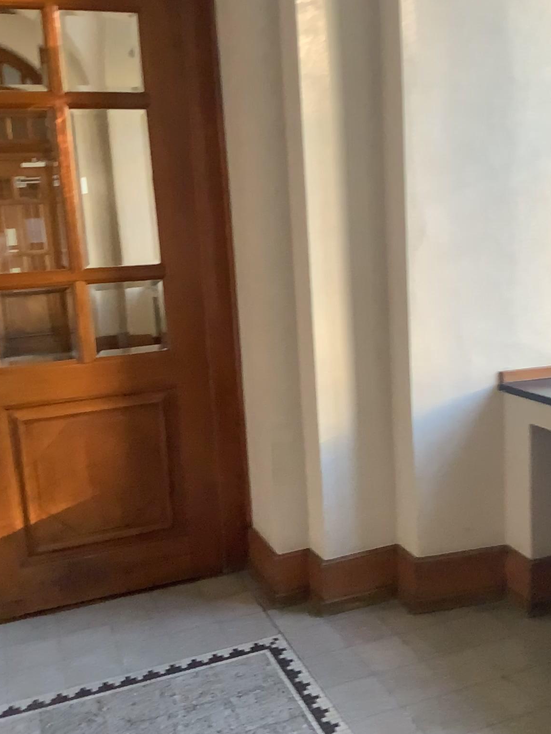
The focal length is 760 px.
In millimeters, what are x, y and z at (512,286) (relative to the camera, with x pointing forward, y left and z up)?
(2993, -948, 321)

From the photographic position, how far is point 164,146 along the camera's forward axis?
318 centimetres

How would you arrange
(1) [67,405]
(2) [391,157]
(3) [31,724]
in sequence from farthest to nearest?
(1) [67,405] > (2) [391,157] > (3) [31,724]

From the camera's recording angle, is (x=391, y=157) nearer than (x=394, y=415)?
Yes

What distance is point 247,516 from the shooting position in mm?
3493

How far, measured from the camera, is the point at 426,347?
2964mm

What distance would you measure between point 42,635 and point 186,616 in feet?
1.87

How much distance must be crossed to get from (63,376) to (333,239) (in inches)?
49.6

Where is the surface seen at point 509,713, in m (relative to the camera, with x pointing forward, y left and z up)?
(2.40, -0.74, -1.10)

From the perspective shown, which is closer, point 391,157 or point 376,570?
point 391,157

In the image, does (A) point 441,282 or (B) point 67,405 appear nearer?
(A) point 441,282

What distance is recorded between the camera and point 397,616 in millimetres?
3035

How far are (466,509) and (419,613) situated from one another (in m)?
0.46

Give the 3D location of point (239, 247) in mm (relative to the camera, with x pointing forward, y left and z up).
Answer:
(3093, 144, 490)

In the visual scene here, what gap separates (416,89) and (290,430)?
143cm

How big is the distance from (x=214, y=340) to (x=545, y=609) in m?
1.76

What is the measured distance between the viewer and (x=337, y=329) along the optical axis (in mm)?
3016

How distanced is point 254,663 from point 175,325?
142 cm

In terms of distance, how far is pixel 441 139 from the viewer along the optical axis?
283cm

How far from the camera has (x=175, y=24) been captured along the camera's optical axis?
3108mm

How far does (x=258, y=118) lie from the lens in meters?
2.90

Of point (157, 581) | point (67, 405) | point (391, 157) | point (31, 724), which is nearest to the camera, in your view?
point (31, 724)

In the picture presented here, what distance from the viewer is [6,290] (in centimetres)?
307
